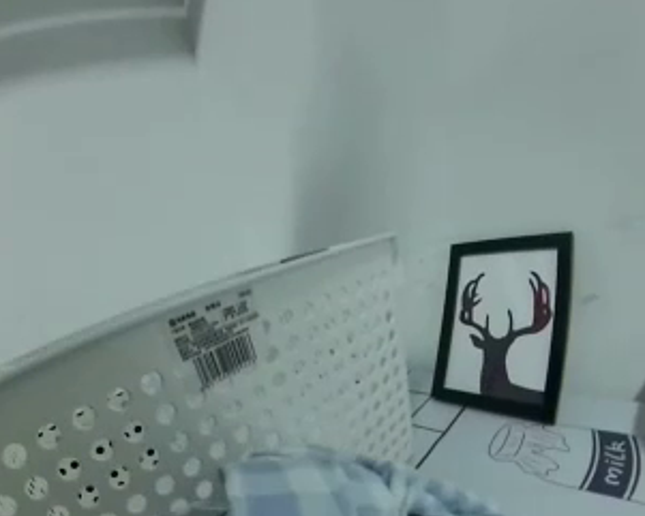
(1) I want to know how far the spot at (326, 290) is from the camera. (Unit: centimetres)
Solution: 20.7
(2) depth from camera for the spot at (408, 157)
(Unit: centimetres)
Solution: 47.9
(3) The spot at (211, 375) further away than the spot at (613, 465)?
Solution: no
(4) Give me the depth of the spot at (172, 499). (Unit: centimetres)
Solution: 12.2
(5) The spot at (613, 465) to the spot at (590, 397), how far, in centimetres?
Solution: 12.0
